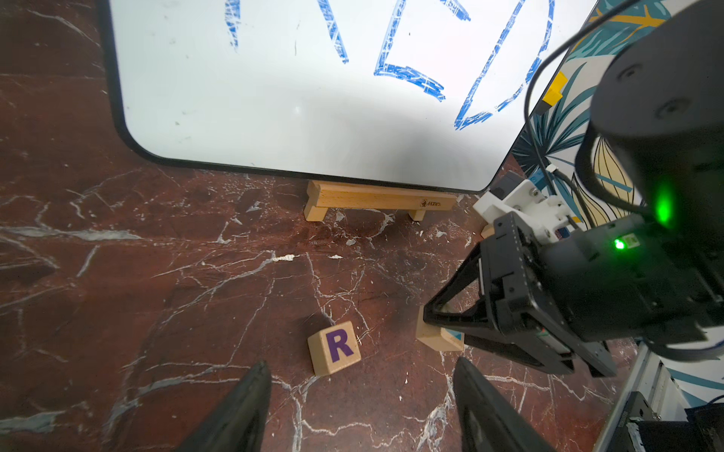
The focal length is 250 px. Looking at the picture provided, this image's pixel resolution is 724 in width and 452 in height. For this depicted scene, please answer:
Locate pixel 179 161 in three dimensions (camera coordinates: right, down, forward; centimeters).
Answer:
(-12.7, -4.1, 17.7)

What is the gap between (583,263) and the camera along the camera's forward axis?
0.138 meters

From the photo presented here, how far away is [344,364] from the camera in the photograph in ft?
0.628

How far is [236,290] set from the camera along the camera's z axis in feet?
0.674

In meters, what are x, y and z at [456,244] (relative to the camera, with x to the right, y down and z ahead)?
(0.143, 0.028, 0.382)

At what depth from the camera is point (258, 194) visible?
0.839 feet

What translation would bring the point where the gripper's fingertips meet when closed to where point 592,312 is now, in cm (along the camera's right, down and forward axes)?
(12.1, -0.7, 3.7)

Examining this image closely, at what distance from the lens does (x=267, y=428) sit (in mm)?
175

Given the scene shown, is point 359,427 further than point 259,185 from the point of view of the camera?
No

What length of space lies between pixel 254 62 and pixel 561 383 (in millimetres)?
506

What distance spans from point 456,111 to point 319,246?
0.201 meters

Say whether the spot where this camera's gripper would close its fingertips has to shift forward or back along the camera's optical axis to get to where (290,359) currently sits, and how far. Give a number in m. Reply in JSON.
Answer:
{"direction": "forward", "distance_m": 0.107}

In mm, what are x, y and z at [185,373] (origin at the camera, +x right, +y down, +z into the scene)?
(-117, 92, 167)

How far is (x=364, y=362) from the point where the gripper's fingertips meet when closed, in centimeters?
15.1

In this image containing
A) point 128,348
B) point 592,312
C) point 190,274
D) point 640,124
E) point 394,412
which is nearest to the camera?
point 640,124

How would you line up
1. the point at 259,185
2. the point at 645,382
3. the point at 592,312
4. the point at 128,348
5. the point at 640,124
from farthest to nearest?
the point at 645,382
the point at 259,185
the point at 128,348
the point at 592,312
the point at 640,124

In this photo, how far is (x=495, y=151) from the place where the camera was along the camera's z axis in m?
0.348

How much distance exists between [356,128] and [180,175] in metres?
0.163

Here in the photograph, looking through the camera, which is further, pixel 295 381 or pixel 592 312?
pixel 295 381

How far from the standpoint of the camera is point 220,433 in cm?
6.3

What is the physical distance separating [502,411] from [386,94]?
22.1 centimetres

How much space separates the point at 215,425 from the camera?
6.5cm

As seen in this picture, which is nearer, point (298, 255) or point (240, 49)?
point (240, 49)

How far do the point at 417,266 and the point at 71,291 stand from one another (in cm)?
30.0

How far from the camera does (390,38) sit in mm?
200

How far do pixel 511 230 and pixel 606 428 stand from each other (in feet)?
1.388

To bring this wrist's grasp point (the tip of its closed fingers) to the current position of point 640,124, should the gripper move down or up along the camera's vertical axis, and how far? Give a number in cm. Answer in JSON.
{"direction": "up", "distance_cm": 8.1}
